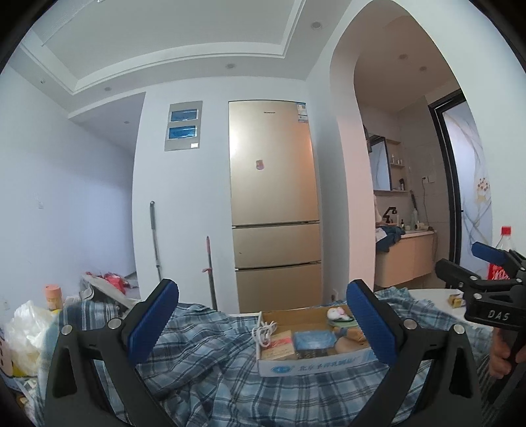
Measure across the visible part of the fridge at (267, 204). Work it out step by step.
Actual span: about 51.4 cm
Opposite edges: (231, 207), (317, 201)
Span in the image = sqrt((317 - 231)^2 + (207 - 201)^2) = 86 px
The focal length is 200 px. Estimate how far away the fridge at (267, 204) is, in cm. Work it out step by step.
Distance from the camera = focal length * actual span / span in the image = 200 * 51.4 / 86 = 119.5 cm
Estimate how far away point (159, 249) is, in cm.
155.5
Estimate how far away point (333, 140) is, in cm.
140.6
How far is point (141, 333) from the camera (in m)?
0.065
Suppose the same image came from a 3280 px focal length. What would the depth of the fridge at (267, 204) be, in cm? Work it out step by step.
Distance from the camera = focal length * actual span / span in the image = 3280 * 51.4 / 86 = 1960.4 cm
